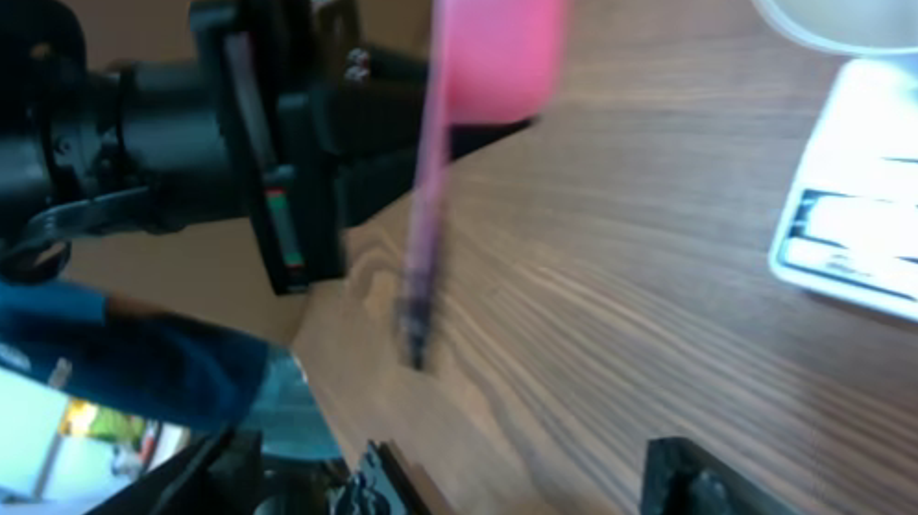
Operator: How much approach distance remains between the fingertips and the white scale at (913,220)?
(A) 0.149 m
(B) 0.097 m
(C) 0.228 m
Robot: (A) 0.149 m
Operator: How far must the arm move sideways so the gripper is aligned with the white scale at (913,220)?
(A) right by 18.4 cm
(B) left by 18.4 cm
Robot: (A) right by 18.4 cm
